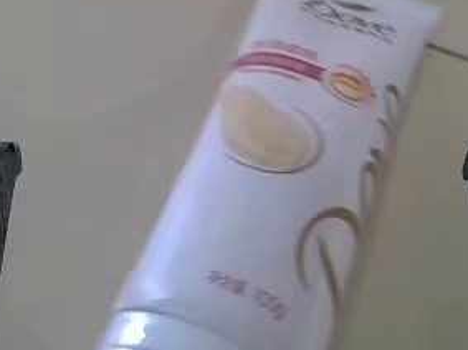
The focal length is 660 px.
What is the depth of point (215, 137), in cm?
16.4
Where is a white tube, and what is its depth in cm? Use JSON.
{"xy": [212, 349], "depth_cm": 12.5}
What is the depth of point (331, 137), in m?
0.167
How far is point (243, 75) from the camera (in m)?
0.178
